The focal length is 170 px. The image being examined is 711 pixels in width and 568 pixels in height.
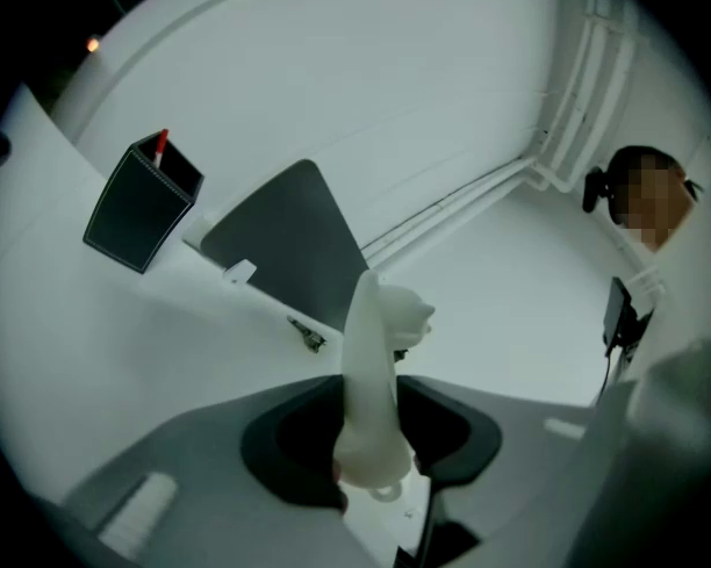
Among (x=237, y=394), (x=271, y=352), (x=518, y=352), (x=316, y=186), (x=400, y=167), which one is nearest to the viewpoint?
(x=237, y=394)

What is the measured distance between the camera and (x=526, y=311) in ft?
2.446

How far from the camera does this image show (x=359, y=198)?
0.612m

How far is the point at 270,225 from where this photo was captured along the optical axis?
0.891 feet

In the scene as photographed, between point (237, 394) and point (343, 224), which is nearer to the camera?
point (237, 394)

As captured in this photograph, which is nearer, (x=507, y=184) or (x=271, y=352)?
(x=271, y=352)

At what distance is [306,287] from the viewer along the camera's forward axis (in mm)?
431

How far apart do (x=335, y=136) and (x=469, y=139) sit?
0.669 metres

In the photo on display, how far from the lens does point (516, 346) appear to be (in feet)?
2.311

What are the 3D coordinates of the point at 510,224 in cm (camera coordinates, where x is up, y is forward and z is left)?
(42.3, 93.7, -106.9)

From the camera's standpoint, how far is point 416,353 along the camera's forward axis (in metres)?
0.846

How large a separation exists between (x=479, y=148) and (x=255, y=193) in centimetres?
105.3

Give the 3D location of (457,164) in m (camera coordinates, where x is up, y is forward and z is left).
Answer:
(0.589, 0.684, -0.487)

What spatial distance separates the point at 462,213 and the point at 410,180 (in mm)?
563

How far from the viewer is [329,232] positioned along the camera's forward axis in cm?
34.0

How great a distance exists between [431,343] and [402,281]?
1.247 ft

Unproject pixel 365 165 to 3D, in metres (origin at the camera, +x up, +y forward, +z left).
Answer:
(0.391, 0.516, -0.029)

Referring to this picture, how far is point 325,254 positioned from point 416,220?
2.046 ft

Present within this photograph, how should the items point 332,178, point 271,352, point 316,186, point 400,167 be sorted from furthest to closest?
1. point 400,167
2. point 332,178
3. point 271,352
4. point 316,186

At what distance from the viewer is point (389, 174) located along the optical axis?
23.09 inches

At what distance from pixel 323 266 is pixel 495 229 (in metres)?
1.193

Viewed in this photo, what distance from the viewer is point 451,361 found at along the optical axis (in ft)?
2.572
